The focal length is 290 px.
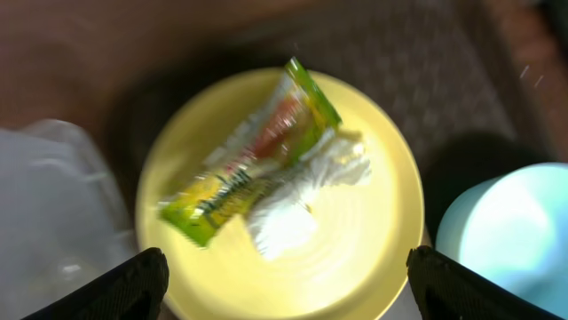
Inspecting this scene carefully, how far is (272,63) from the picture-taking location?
221 mm

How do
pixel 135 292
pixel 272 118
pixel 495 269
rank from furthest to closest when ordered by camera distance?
pixel 495 269 > pixel 272 118 > pixel 135 292

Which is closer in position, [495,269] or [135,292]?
[135,292]

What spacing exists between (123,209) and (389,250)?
7.48 inches

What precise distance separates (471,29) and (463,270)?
0.765 ft

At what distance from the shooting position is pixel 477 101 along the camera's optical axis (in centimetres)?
22.7

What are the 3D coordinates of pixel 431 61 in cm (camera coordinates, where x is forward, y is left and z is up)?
(22.8, -11.6, 7.9)

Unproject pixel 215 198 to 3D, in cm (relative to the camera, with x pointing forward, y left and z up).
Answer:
(19.0, 4.7, -2.5)

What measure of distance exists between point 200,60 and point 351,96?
0.117m

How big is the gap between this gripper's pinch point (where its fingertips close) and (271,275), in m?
0.120

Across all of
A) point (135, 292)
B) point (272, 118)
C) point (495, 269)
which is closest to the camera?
point (135, 292)

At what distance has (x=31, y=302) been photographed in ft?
0.638

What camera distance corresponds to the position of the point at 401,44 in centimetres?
22.8

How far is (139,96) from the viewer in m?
0.214

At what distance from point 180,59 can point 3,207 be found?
162 mm

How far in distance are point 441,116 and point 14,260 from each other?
0.326 metres

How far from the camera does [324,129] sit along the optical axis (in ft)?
0.648

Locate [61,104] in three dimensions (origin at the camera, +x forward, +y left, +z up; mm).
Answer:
(211, 166, 41)

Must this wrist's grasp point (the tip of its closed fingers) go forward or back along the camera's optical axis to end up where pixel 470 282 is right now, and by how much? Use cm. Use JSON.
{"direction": "back", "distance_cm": 2.7}

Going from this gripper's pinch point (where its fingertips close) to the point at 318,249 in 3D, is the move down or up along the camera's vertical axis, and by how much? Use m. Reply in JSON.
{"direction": "down", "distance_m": 0.030}

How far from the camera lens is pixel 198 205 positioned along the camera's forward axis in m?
0.187

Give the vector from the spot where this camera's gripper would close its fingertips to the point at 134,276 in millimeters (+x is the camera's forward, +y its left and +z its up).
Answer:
(-19, 39, 3)

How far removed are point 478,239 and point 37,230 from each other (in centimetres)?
31.9

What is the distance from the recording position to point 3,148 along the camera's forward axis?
20.3 cm

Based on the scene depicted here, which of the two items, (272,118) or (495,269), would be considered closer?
(272,118)

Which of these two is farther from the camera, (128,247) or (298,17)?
(298,17)

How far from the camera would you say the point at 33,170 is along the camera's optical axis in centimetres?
20.3
